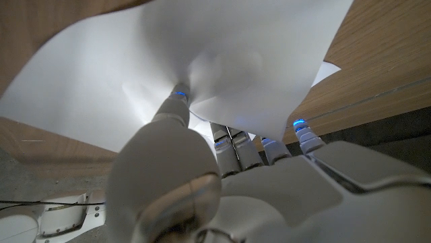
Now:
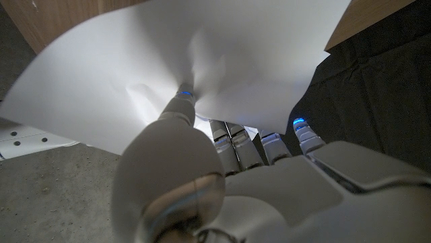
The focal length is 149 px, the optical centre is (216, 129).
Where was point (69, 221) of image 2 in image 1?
out of view
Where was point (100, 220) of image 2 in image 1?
out of view
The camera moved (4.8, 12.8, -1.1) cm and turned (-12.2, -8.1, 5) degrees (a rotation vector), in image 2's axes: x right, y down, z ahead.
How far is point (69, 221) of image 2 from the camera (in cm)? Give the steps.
In image 1: out of view, so can't triangulate
Depth ~ 63.5 cm
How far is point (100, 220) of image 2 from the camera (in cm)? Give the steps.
In image 1: out of view, so can't triangulate
Depth ~ 69.2 cm
